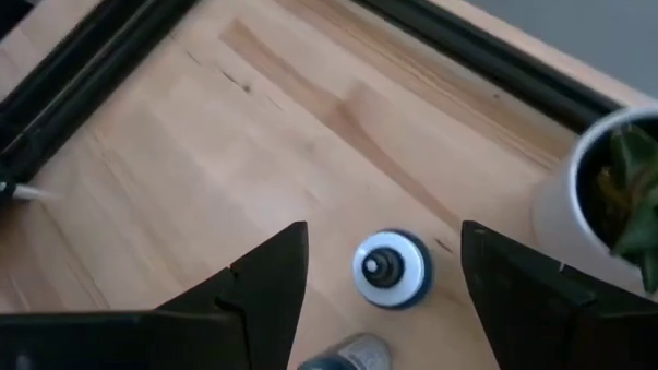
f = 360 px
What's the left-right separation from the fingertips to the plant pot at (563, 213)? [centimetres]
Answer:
right: 8.1
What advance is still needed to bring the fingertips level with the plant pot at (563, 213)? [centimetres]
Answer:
4.4
